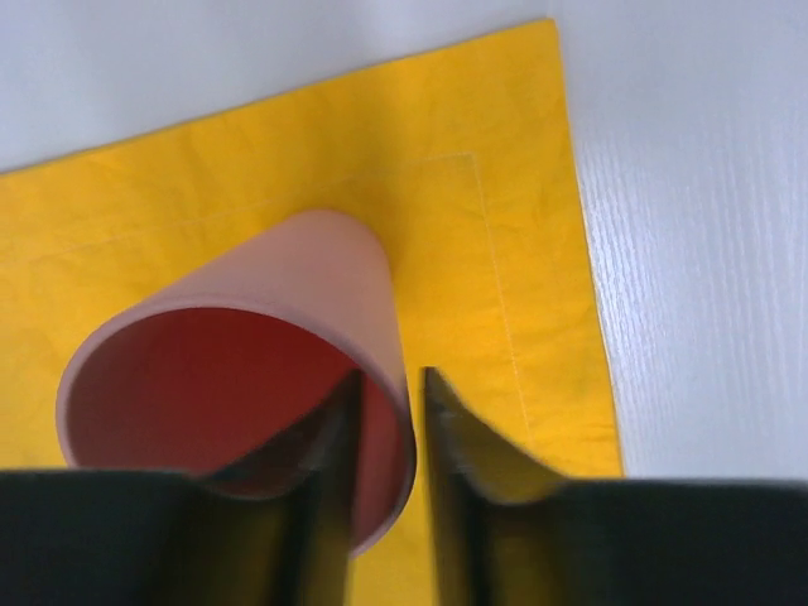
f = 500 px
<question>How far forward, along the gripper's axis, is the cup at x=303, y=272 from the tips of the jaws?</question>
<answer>0.6 inches ahead.</answer>
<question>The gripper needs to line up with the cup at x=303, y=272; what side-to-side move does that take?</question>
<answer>Should be 0.9 inches left.</answer>
